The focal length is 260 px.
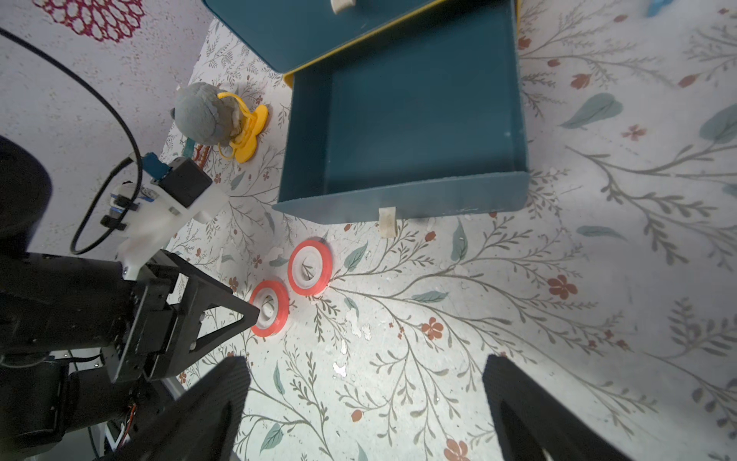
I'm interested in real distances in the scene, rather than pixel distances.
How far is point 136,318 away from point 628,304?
31.1 centimetres

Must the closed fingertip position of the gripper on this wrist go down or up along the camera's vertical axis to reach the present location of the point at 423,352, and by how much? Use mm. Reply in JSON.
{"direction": "down", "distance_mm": 40}

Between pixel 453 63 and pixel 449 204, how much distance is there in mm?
135

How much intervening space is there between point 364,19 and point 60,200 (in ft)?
2.184

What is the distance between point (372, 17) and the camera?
18.1cm

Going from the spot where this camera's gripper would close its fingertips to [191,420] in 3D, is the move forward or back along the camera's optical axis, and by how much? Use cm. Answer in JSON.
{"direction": "back", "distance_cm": 2.5}

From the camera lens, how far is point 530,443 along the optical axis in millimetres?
79

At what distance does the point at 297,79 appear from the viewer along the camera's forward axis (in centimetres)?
25.5

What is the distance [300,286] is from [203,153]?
1.010ft

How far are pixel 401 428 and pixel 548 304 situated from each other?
0.134 m

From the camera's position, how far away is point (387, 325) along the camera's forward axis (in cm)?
21.6

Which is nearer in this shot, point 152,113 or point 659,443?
point 659,443

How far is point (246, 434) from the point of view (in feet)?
0.857

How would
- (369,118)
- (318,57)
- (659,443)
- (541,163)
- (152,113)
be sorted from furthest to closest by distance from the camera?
(152,113) → (369,118) → (318,57) → (541,163) → (659,443)

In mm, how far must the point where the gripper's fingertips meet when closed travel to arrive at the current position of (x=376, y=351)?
130

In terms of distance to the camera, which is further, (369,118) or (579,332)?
(369,118)

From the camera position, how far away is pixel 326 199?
19.2 centimetres

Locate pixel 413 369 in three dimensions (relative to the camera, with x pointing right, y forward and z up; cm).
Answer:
(3.7, 19.9, -10.3)

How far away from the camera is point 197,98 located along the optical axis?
0.337 metres

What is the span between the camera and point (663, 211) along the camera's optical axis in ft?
0.497

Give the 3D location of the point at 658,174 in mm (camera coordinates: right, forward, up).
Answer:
(178, 156, 29)

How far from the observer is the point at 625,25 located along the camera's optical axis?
0.181 m

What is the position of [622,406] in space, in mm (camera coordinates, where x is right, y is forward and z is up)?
(142, 142, -93)

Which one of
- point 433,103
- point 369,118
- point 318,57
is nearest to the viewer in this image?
point 318,57

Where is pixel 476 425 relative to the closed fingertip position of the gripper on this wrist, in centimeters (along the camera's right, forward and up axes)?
(7.4, 7.6, -7.3)

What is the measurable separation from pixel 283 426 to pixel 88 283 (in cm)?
19.1
